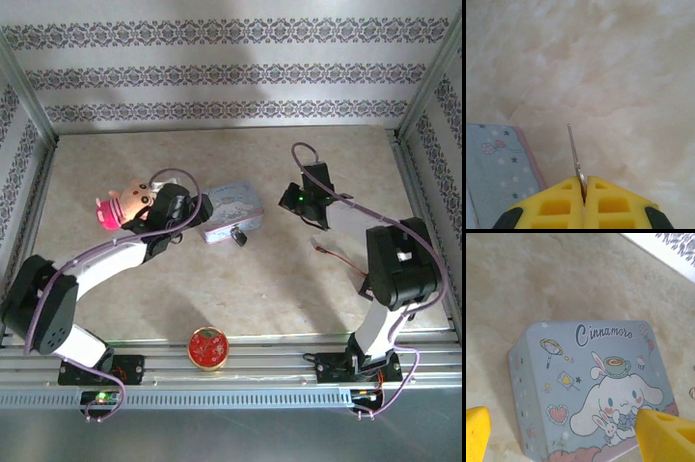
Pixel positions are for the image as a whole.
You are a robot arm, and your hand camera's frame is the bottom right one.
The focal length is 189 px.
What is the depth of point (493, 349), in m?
0.212
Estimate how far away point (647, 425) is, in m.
0.083
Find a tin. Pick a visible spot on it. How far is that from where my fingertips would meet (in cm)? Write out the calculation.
Where the fingertips would meet: at (563, 417), depth ≈ 9.4 cm
Tin: at (589, 385), depth ≈ 17.1 cm
Ahead = object depth - fingertip depth = 17.1 - 9.4 = 7.7 cm
Right of the fingertips ≈ 2.4 cm
Down from the fingertips ≈ -0.1 cm
Straight-line distance = sqrt(ahead^2 + right^2 + down^2) = sqrt(7.7^2 + 2.4^2 + (-0.1)^2) = 8.1 cm
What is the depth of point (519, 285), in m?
0.253
